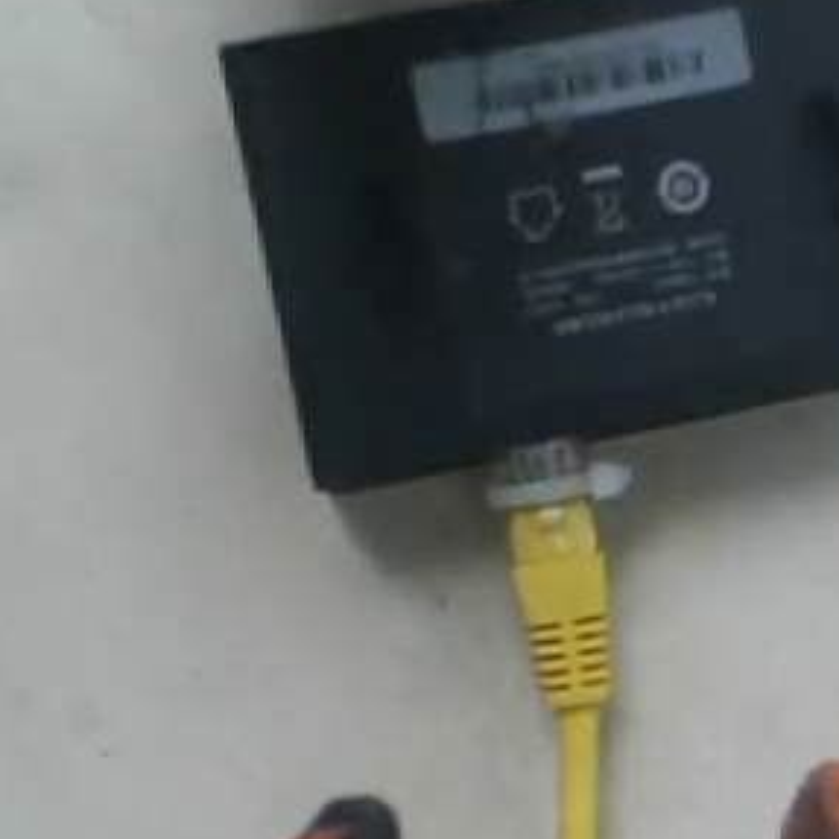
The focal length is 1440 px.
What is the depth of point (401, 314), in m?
0.171
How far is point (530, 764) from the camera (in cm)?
18.9
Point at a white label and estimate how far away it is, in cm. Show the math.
Location: (589, 74)
Edge pixels: (419, 106), (747, 46)
Span in the image = sqrt((747 - 419)^2 + (106 - 46)^2) = 333 px
Real span: about 4.0 cm
Distance from the camera = focal length * real span / span in the image = 1440 * 4.0 / 333 = 17.3 cm
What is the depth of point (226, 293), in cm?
18.8
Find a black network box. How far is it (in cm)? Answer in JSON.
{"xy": [615, 206], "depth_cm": 17.2}
